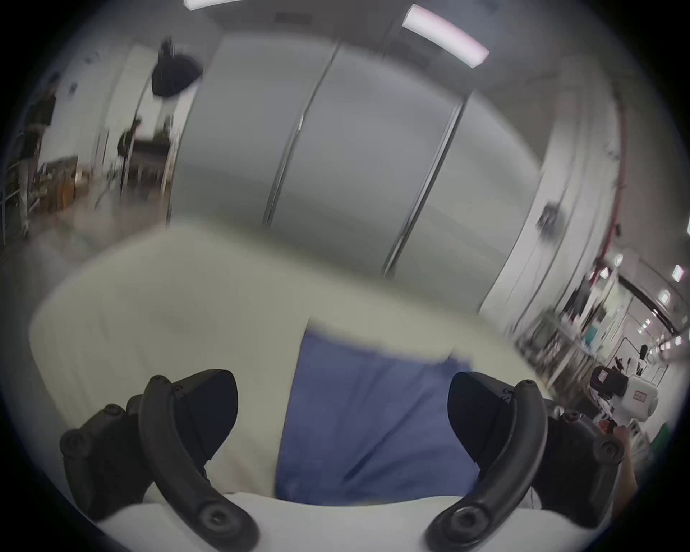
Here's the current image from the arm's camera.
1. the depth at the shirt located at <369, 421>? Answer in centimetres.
Around 35.7 centimetres
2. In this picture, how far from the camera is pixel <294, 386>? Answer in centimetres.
Around 37.0 centimetres
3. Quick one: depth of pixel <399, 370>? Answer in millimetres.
Around 528 millimetres
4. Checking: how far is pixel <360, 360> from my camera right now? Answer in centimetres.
Around 51.3 centimetres
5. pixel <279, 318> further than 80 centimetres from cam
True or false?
False
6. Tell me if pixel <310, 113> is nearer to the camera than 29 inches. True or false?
False
